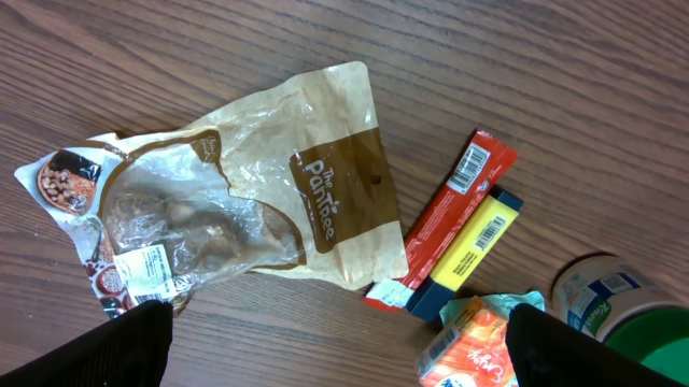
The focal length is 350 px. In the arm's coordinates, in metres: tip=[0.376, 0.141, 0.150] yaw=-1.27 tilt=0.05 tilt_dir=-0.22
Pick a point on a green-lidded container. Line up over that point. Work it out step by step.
Green-lidded container: pixel (614, 312)
Where the gripper would land: (337, 166)
Error right in the picture ≈ 0.175 m
Error up in the picture ≈ -0.085 m
Picture right, in the arm's axes = (cos(yaw), sin(yaw)) = (cos(-1.27), sin(-1.27)) = (0.296, -0.955)
Picture up, in the arm's axes = (-sin(yaw), cos(yaw)) = (0.955, 0.296)
Move = error right × picture right + error up × picture up = 0.175 × (0.296, -0.955) + (-0.085) × (0.955, 0.296) = (-0.029, -0.192) m
New position = tip + move = (0.376, 0.141) + (-0.029, -0.192) = (0.347, -0.051) m
Distance to move = √((-0.029)² + (-0.192)²) = 0.194 m
Lined up before the move (within 0.02 m)? 0.194 ≥ 0.02, so no
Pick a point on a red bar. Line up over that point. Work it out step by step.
Red bar: pixel (452, 215)
Where the gripper would land: (337, 166)
Error right in the picture ≈ 0.079 m
Error up in the picture ≈ -0.038 m
Picture right, in the arm's axes = (cos(yaw), sin(yaw)) = (cos(-1.27), sin(-1.27)) = (0.296, -0.955)
Picture up, in the arm's axes = (-sin(yaw), cos(yaw)) = (0.955, 0.296)
Move = error right × picture right + error up × picture up = 0.079 × (0.296, -0.955) + (-0.038) × (0.955, 0.296) = (-0.013, -0.087) m
New position = tip + move = (0.376, 0.141) + (-0.013, -0.087) = (0.363, 0.054) m
Distance to move = √((-0.013)² + (-0.087)²) = 0.088 m
Lined up before the move (within 0.02 m)? 0.088 ≥ 0.02, so no
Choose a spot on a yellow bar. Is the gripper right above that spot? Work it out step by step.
Yellow bar: pixel (473, 247)
Where the gripper would land: (337, 166)
Error right in the picture ≈ 0.096 m
Error up in the picture ≈ -0.061 m
Picture right, in the arm's axes = (cos(yaw), sin(yaw)) = (cos(-1.27), sin(-1.27)) = (0.296, -0.955)
Picture up, in the arm's axes = (-sin(yaw), cos(yaw)) = (0.955, 0.296)
Move = error right × picture right + error up × picture up = 0.096 × (0.296, -0.955) + (-0.061) × (0.955, 0.296) = (-0.030, -0.110) m
New position = tip + move = (0.376, 0.141) + (-0.030, -0.110) = (0.346, 0.031) m
Distance to move = √((-0.030)² + (-0.110)²) = 0.114 m
Lined up (within 0.02 m)? 0.114 ≥ 0.02, so no
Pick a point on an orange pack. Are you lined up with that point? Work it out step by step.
Orange pack: pixel (473, 344)
Where the gripper would land: (337, 166)
Error right in the picture ≈ 0.096 m
Error up in the picture ≈ -0.124 m
Picture right, in the arm's axes = (cos(yaw), sin(yaw)) = (cos(-1.27), sin(-1.27)) = (0.296, -0.955)
Picture up, in the arm's axes = (-sin(yaw), cos(yaw)) = (0.955, 0.296)
Move = error right × picture right + error up × picture up = 0.096 × (0.296, -0.955) + (-0.124) × (0.955, 0.296) = (-0.090, -0.128) m
New position = tip + move = (0.376, 0.141) + (-0.090, -0.128) = (0.286, 0.013) m
Distance to move = √((-0.090)² + (-0.128)²) = 0.156 m
Lined up (within 0.02 m)? 0.156 ≥ 0.02, so no
